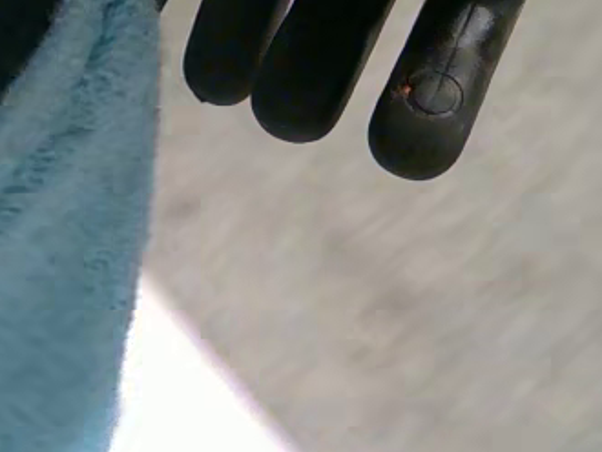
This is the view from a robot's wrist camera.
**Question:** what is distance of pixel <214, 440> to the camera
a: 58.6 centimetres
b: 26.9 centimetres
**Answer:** a

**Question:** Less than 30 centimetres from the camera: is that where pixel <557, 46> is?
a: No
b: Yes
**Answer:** a

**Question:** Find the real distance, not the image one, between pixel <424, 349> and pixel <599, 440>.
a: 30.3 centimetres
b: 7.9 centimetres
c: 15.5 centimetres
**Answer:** c

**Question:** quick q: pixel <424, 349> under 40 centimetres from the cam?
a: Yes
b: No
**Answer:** b

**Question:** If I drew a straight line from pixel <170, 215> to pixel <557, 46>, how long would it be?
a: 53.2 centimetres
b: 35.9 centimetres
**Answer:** b

